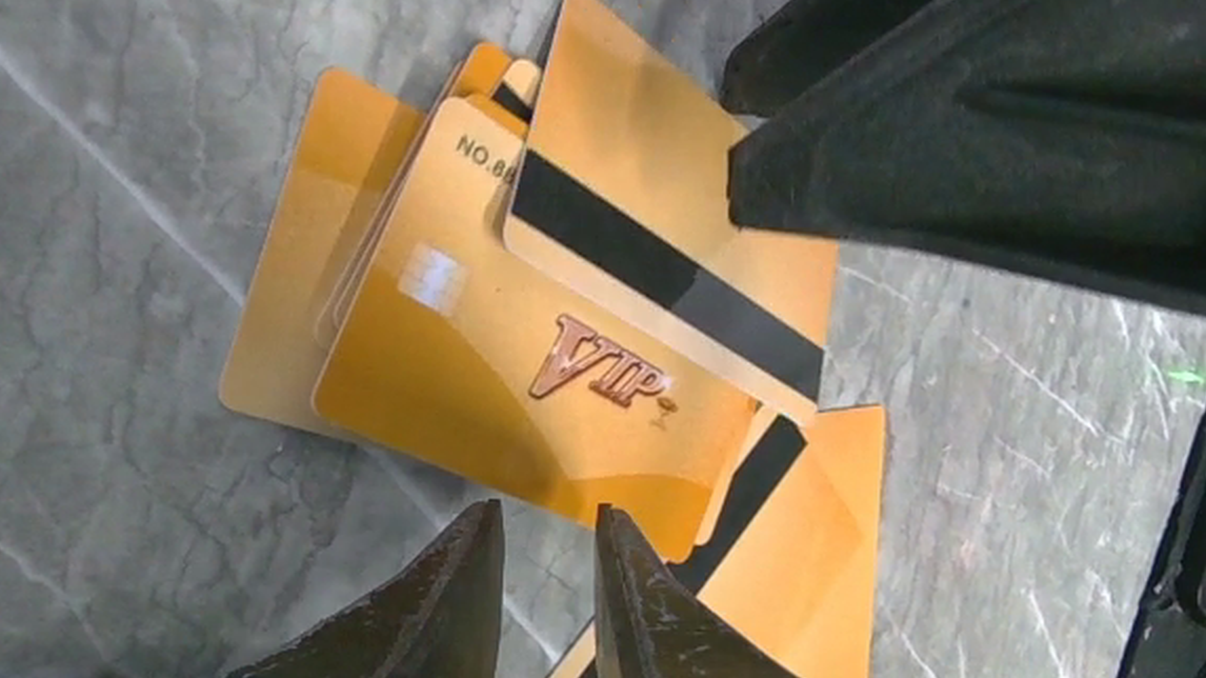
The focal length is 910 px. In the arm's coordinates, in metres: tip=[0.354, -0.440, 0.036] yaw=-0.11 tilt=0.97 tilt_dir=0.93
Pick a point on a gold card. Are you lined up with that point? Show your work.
Gold card: pixel (491, 375)
Going straight down, the gripper lands at: (490, 506)
Error right in the picture ≈ -0.005 m
Error up in the picture ≈ 0.025 m
Picture right, in the arm's axes = (cos(yaw), sin(yaw)) = (cos(-0.11), sin(-0.11)) = (0.994, -0.110)
Picture up, in the arm's axes = (-sin(yaw), cos(yaw)) = (0.110, 0.994)
Move = error right × picture right + error up × picture up = -0.005 × (0.994, -0.110) + 0.025 × (0.110, 0.994) = (-0.002, 0.025) m
Goal = tip + move = (0.354, -0.440) + (-0.002, 0.025) = (0.352, -0.415) m
Distance to move = √((-0.002)² + 0.025²) = 0.025 m
Lined up (within 0.02 m)? 0.025 ≥ 0.02, so no
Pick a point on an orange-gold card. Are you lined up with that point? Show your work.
Orange-gold card: pixel (781, 571)
Going straight down, the gripper lands at: (490, 506)
Error right in the picture ≈ 0.079 m
Error up in the picture ≈ -0.023 m
Picture right, in the arm's axes = (cos(yaw), sin(yaw)) = (cos(-0.11), sin(-0.11)) = (0.994, -0.110)
Picture up, in the arm's axes = (-sin(yaw), cos(yaw)) = (0.110, 0.994)
Move = error right × picture right + error up × picture up = 0.079 × (0.994, -0.110) + (-0.023) × (0.110, 0.994) = (0.076, -0.032) m
Goal = tip + move = (0.354, -0.440) + (0.076, -0.032) = (0.430, -0.472) m
Distance to move = √(0.076² + (-0.032)²) = 0.082 m
Lined up (within 0.02 m)? 0.082 ≥ 0.02, so no
